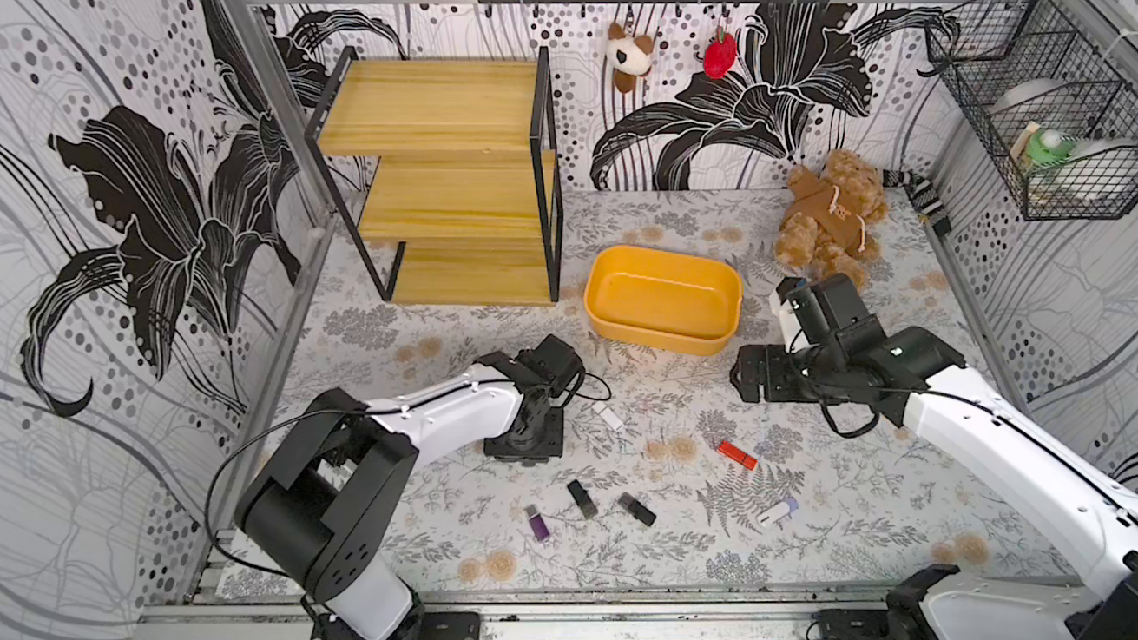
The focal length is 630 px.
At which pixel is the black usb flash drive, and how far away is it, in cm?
(586, 504), 85.9 cm
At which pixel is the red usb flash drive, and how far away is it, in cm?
(730, 450), 91.2 cm
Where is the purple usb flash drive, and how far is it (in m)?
(539, 525), 0.845 m
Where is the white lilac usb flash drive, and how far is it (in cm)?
(788, 506), 85.0 cm
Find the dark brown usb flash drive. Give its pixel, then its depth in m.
(647, 517), 0.850 m
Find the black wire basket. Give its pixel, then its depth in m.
(1078, 122), 0.825 m
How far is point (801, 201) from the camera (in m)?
1.110
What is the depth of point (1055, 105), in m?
0.801
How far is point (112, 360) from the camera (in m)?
0.733
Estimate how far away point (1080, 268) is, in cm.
89.9
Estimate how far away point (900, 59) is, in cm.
106.1
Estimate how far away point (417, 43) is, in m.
1.030
